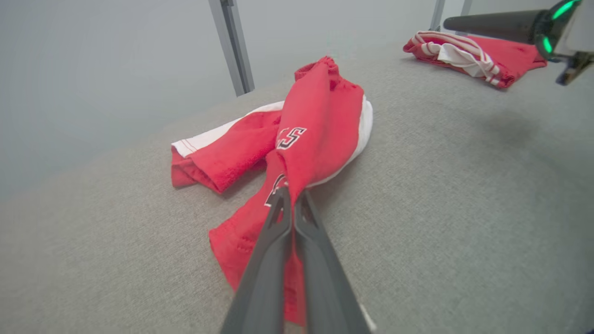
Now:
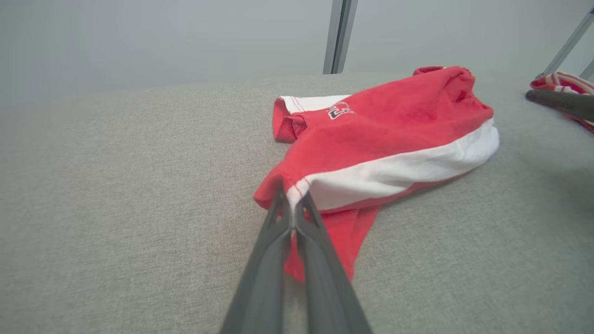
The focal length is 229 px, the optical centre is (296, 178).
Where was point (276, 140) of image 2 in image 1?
[176, 188]
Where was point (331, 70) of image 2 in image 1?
[244, 90]
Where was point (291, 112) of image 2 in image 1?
[184, 155]
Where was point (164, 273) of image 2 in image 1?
out of view
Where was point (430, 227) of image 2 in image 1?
[325, 218]
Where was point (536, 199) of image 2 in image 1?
[416, 154]
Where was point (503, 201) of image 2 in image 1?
[387, 167]
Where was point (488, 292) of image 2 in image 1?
[383, 256]
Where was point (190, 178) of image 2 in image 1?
[94, 259]
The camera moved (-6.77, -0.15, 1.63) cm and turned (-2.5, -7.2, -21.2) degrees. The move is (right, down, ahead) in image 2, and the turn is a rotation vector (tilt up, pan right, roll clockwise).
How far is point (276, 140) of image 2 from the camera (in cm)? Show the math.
In image 1: (176, 188)
Lens distortion: small
Without the rotation = (176, 188) rotated by (2.5, 7.2, 21.2) degrees = (216, 141)
Shift in x = 216 − 276 = -60 px
Pixels from centre = 216 − 296 = -80 px
Depth = (focal length × move right − pixels from centre × move ahead) ÷ shift = (229 × (-6.77) − (-80) × 1.63) ÷ (-60) = (-1550.33 − (-130.4)) ÷ (-60) = -1419.93 ÷ (-60) = 23.7 cm
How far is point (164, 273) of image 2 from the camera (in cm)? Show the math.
In image 1: out of view, so can't triangulate
Estimated depth ≈ 13.9 cm
